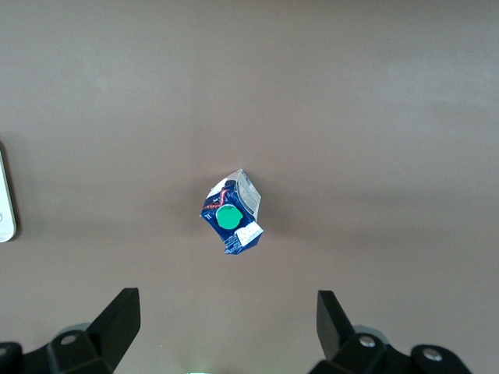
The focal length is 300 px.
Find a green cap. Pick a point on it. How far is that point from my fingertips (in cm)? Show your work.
Where the fingertips would meet: pixel (231, 298), depth ≈ 16.4 cm
Green cap: pixel (229, 216), depth ≈ 39.7 cm
Ahead = object depth - fingertip depth = 39.7 - 16.4 = 23.3 cm
Right of the fingertips ≈ -1.8 cm
Down from the fingertips ≈ -2.3 cm
Total distance = √(ahead² + right² + down²) = √(23.3² + (-1.8)² + (-2.3)²) = 23.5 cm
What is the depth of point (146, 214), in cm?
60.8
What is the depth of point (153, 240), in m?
0.619
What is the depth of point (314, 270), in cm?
63.2
